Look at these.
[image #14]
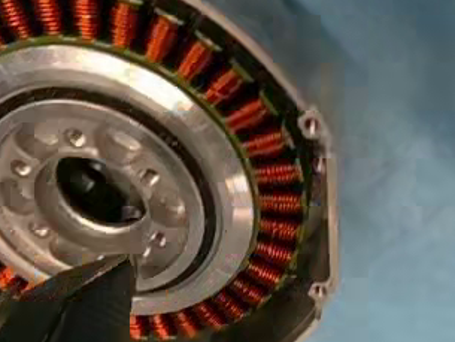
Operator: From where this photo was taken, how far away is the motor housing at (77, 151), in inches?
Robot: 4.5 inches.
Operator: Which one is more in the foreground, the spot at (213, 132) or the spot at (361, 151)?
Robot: The spot at (213, 132).
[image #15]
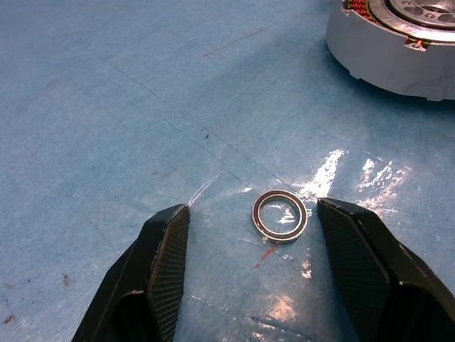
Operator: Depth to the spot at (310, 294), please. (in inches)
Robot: 3.6 inches.
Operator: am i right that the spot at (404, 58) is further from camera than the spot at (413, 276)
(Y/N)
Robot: Y.
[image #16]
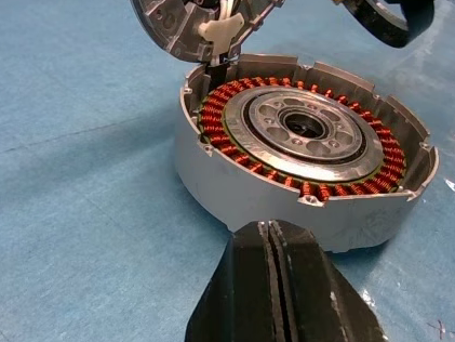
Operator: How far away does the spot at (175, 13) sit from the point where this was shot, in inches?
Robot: 5.5 inches.
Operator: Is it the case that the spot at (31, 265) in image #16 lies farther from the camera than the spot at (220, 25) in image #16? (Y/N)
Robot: N.
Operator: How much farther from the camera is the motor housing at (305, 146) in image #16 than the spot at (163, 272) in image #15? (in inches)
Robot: 3.1 inches.
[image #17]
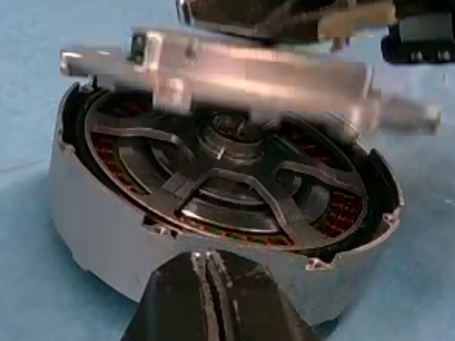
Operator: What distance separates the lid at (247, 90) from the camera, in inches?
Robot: 5.2 inches.
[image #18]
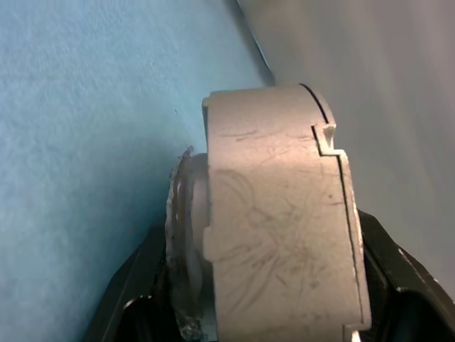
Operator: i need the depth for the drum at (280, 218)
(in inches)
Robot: 2.4 inches.
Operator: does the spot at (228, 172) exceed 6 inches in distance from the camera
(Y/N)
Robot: N.
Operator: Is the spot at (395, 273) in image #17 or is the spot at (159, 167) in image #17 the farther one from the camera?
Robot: The spot at (395, 273) in image #17.
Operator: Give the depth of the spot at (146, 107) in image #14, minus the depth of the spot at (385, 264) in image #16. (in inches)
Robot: -1.7 inches.
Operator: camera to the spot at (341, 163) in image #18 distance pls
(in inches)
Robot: 2.6 inches.
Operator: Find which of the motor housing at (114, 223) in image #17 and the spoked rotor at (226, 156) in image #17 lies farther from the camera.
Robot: The spoked rotor.
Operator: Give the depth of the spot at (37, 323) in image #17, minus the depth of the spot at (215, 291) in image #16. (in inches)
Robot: 2.4 inches.
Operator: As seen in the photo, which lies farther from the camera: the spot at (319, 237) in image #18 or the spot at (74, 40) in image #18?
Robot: The spot at (74, 40) in image #18.
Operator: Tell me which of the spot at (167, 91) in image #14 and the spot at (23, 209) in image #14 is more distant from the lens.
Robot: The spot at (23, 209) in image #14.
